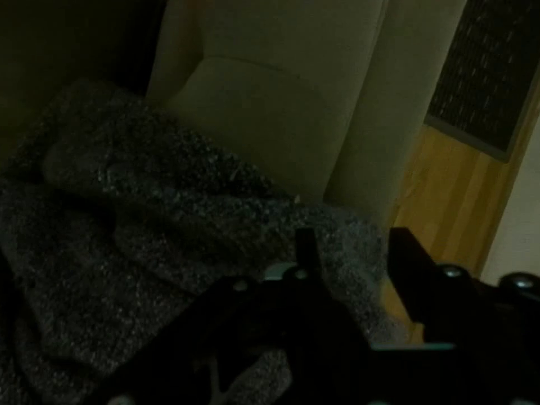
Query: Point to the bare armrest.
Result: 278,112
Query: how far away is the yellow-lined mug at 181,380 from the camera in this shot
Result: I don't see the yellow-lined mug anywhere in the frame.
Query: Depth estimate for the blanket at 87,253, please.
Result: 9.2 in
